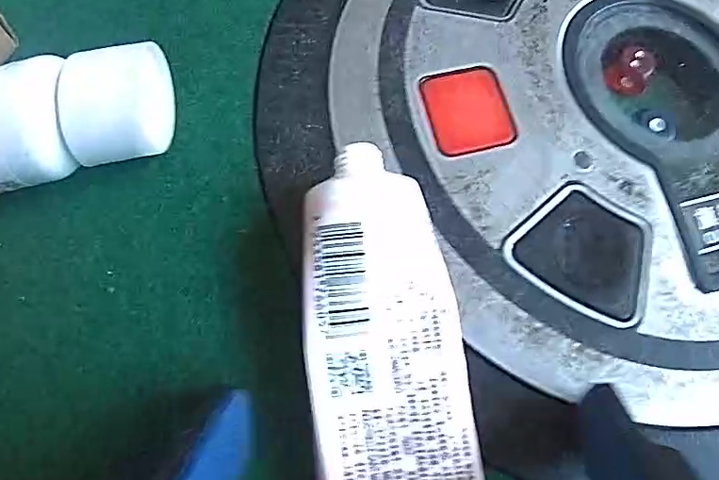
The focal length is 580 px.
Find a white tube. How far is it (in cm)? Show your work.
Position in the image: (391, 402)
Edge pixels: (309, 397), (466, 369)
Apparent span = sqrt((466 - 309)**2 + (397 - 369)**2) = 159 px
True span ~ 3.1 cm
Distance from the camera = focal length * true span / apparent span = 580 * 3.1 / 159 = 11.3 cm
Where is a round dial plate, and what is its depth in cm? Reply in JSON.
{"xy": [608, 185], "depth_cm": 13.7}
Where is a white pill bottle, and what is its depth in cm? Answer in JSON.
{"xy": [33, 133], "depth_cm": 12.1}
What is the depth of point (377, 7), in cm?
15.7
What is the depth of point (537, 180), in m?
0.137
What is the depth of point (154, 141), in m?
0.134
